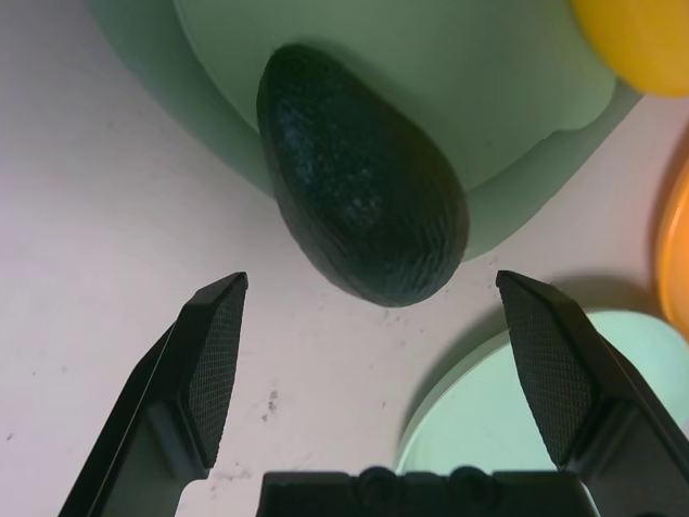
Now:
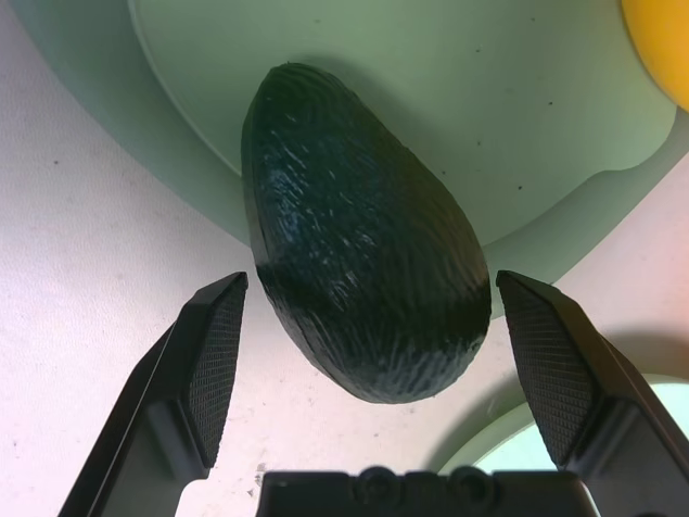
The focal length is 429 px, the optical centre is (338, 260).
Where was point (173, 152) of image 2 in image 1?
[201, 115]
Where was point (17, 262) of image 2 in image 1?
[70, 210]
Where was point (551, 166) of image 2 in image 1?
[515, 126]
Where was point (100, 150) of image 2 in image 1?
[141, 113]
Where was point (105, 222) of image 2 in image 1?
[144, 175]
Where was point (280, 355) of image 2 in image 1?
[290, 292]
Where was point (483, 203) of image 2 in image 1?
[459, 158]
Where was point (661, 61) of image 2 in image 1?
[597, 36]
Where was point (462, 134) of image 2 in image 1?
[440, 98]
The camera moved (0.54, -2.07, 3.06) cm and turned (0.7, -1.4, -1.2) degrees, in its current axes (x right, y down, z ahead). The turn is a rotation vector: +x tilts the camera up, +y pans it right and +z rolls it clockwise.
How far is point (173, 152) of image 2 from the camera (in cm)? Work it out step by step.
Match in image 1: (201, 115)
Lens distortion: small
With the camera's turn undone = (201, 115) rotated by (-0.7, 1.4, 1.2) degrees = (216, 119)
Disparity in x = 216 - 173 = 43 px
Pixels from centre = 216 - 338 = -122 px
Depth = (focal length × move right - pixels from centre × move ahead) / disparity = (429 × 0.54 - (-122) × 3.06) / 43 = (231.66 - (-373.32)) / 43 = 604.98 / 43 = 14.1 cm
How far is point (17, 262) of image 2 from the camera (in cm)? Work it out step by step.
Match in image 1: (70, 210)
Lens distortion: small
With the camera's turn undone = (70, 210) rotated by (-0.7, 1.4, 1.2) degrees = (86, 211)
Disparity in x = 86 - 17 = 69 px
Pixels from centre = 86 - 338 = -252 px
Depth = (focal length × move right - pixels from centre × move ahead) / disparity = (429 × 0.54 - (-252) × 3.06) / 69 = (231.66 - (-771.12)) / 69 = 1002.78 / 69 = 14.5 cm
